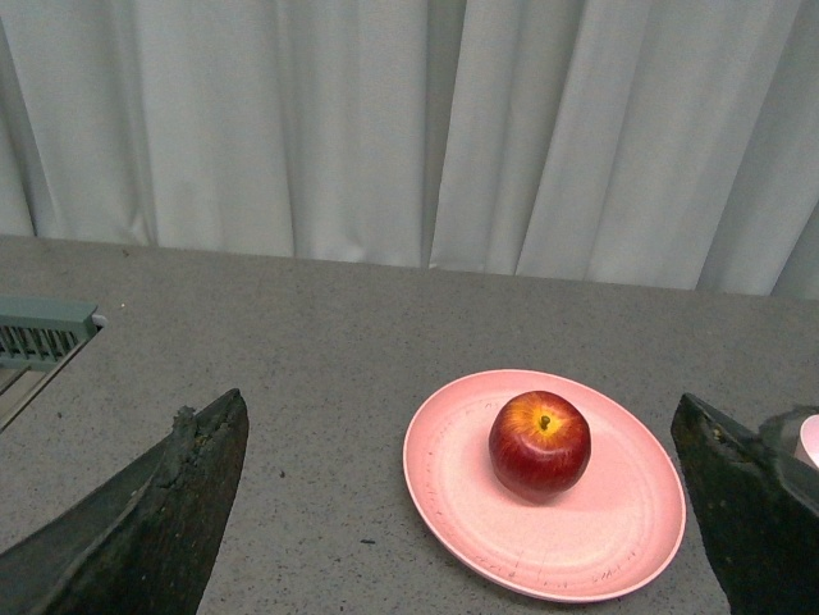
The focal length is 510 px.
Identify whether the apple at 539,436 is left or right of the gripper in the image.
right
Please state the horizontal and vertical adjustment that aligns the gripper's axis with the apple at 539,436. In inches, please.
3.5 inches right, 8.1 inches down
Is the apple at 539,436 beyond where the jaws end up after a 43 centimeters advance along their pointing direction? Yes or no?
no
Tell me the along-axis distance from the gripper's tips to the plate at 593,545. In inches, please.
~6.5 inches
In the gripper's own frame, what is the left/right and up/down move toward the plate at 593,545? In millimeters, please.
129 millimeters right, 275 millimeters down
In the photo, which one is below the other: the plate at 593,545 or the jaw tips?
the plate at 593,545
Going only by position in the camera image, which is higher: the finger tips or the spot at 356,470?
the finger tips
